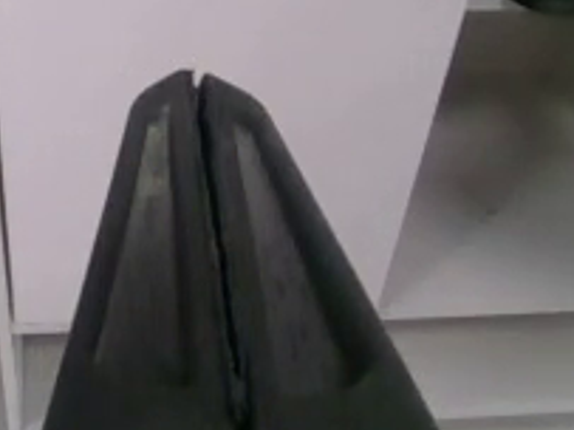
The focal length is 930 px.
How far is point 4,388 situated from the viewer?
651 mm

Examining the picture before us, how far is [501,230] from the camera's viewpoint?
0.723 m

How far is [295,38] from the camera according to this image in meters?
0.482

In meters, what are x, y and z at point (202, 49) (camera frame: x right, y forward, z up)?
(-0.045, 0.477, 0.086)

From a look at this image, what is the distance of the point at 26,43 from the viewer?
464mm

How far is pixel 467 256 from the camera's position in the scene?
27.75 inches

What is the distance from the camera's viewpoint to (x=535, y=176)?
765 millimetres

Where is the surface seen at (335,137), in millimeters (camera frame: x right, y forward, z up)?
(25, 532, 44)

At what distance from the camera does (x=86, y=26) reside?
45.9 centimetres

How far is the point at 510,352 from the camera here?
2.407 ft

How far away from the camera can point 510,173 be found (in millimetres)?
764

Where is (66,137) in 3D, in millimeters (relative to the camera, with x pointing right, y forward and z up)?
(-125, 511, 43)

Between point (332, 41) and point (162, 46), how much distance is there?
8.8 centimetres
